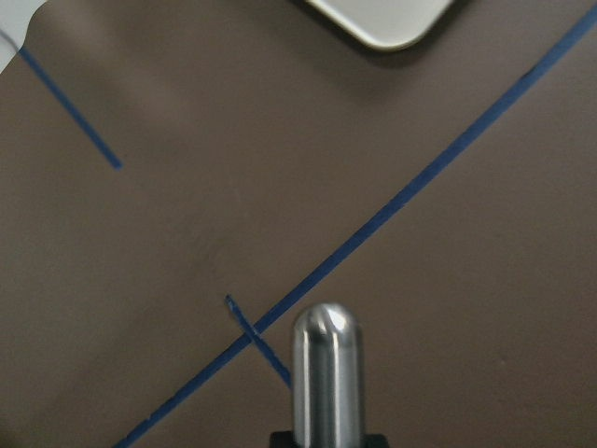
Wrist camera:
Question: Taking 70 centimeters as the threshold, is the point at 120,359 beyond it from the camera?
Answer: nope

Question: how far is the point at 120,359 from the point at 448,321 in real life
Answer: 29.7 centimeters

Question: Need the farther of the point at 518,307 and the point at 258,119 from the camera.
Answer: the point at 258,119

Question: camera to the point at 385,398 distance pls
Answer: 34.4 centimeters

